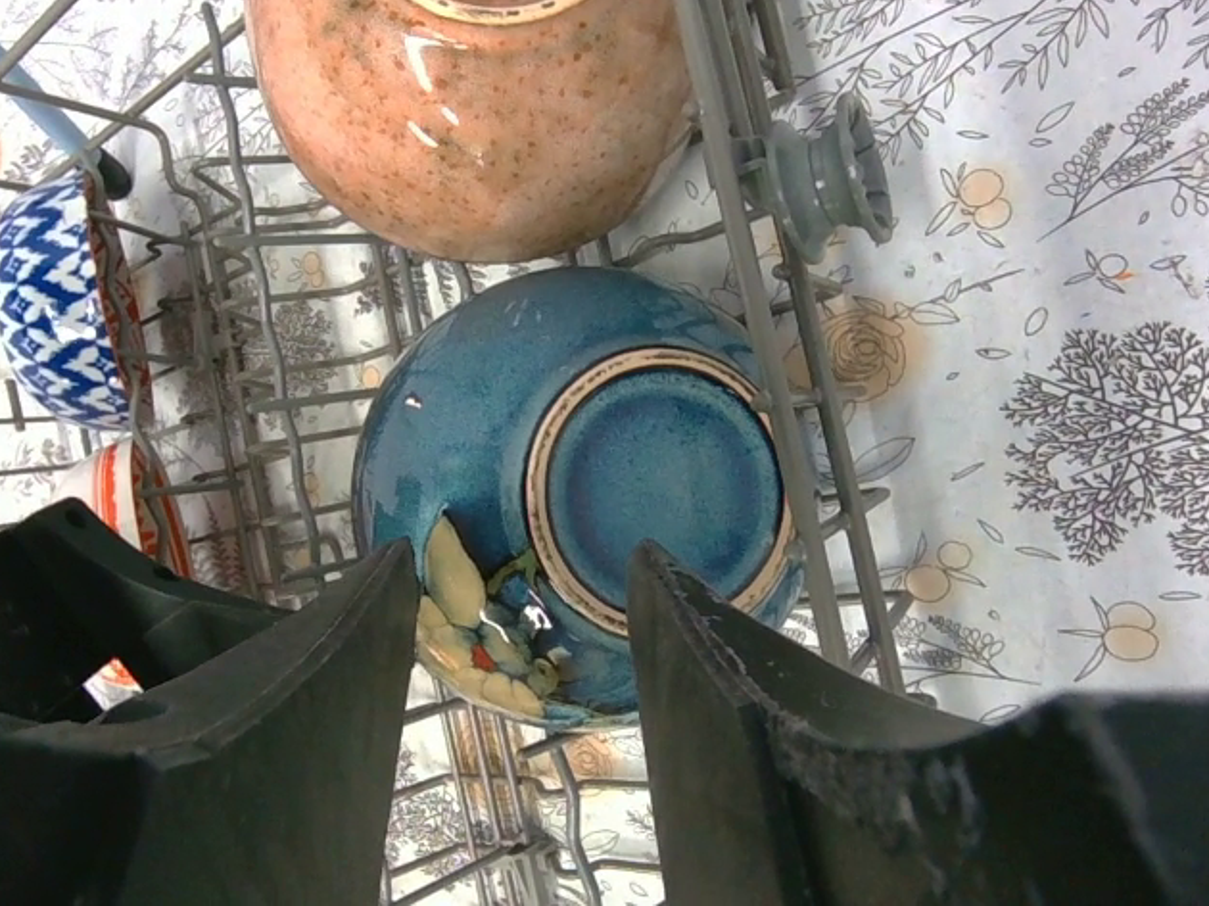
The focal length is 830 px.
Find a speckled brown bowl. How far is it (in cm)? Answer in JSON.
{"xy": [478, 104], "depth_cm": 18.4}
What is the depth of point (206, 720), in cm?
7.0
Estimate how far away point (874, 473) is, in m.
0.236
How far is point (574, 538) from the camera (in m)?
0.164
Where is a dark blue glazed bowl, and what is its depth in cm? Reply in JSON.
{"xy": [565, 440], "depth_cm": 16.5}
